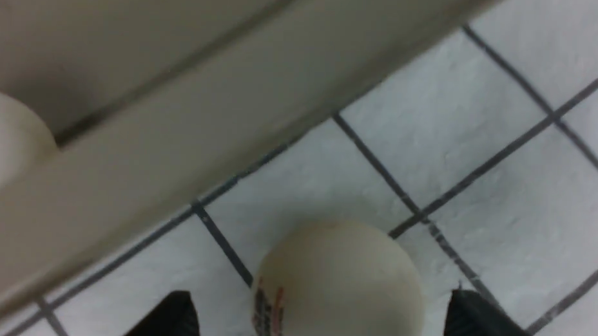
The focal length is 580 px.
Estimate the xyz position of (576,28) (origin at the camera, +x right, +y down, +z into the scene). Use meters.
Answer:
(0.083, -0.042, 0.176)

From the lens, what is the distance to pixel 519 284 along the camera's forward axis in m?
0.151

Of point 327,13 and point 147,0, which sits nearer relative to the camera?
point 327,13

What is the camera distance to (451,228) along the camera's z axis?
0.156 meters

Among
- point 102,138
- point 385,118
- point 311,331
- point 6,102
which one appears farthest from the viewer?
point 385,118

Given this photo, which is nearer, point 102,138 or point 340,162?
point 102,138

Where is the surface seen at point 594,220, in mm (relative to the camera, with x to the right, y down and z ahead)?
(80, 14, 156)

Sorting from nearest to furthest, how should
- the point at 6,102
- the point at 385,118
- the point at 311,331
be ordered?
the point at 311,331 < the point at 6,102 < the point at 385,118

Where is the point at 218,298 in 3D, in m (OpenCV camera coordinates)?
(-0.021, 0.035, 0.154)

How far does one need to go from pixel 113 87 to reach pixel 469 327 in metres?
0.123

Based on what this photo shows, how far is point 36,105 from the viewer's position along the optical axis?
0.172m

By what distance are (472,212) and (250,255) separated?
6.1cm

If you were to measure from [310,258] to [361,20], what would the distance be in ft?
0.198

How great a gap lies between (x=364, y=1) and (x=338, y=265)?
0.200ft

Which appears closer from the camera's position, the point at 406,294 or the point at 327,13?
the point at 327,13

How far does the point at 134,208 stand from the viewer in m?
0.070

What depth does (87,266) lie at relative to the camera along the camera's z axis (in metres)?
0.070

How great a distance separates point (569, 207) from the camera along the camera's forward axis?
15.7 centimetres

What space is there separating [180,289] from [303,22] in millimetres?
99

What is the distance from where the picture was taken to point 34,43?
17.9 cm

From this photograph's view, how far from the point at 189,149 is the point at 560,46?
0.141 meters

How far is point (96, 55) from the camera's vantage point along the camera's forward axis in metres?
0.177

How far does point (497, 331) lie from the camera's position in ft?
0.308
